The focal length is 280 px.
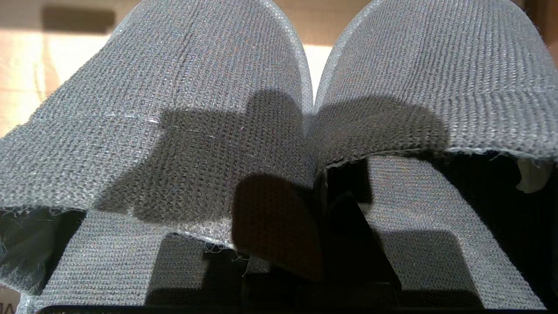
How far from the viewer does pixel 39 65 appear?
0.54m

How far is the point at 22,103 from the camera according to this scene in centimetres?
54.5

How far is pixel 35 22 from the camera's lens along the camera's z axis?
54.1 centimetres

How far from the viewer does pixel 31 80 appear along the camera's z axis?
1.786ft

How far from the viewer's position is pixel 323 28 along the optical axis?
542mm

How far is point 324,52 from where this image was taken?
0.54 m

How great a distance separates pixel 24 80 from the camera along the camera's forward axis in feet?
1.79

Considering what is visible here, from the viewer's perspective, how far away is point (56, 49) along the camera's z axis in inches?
21.37
